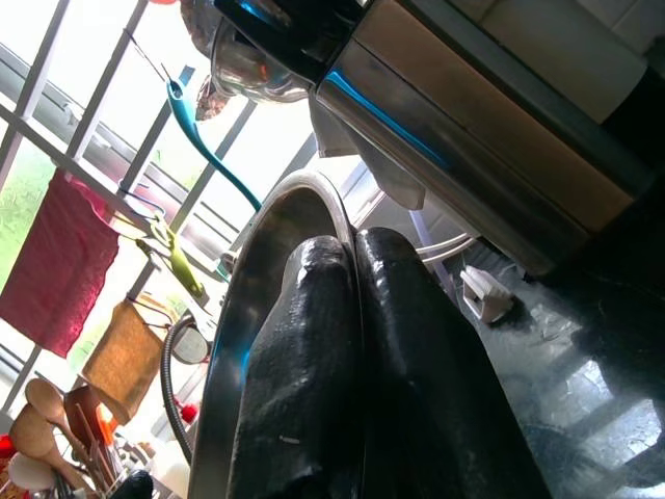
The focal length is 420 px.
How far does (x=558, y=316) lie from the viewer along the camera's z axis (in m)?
0.251

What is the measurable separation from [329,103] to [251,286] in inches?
5.75

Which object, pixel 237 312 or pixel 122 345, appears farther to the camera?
pixel 122 345

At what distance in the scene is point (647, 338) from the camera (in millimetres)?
184

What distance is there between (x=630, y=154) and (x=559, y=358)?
13.0 centimetres

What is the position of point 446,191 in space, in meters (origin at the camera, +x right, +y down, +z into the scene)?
(0.082, -0.036, 0.292)

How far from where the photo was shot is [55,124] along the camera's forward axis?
2.196ft

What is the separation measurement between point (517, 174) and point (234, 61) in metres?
0.276

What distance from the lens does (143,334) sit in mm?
691

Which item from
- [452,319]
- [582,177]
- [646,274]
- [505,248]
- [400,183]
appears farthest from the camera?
[400,183]

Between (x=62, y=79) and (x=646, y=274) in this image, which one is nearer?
(x=646, y=274)

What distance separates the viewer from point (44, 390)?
0.710 metres

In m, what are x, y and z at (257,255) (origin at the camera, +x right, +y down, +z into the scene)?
(-0.041, 0.007, 0.231)

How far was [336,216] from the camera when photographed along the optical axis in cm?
13.1

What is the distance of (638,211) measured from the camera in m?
0.245

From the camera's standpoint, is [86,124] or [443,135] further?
[86,124]

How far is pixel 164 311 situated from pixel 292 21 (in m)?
0.546

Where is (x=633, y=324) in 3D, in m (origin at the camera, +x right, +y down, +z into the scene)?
(0.146, 0.040, 0.197)

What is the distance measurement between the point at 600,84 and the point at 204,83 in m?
0.364

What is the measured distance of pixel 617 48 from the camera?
0.319m

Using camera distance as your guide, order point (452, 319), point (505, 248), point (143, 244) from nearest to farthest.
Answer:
point (452, 319)
point (505, 248)
point (143, 244)

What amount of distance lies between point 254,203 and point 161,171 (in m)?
0.303

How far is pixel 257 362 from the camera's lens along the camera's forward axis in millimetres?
61
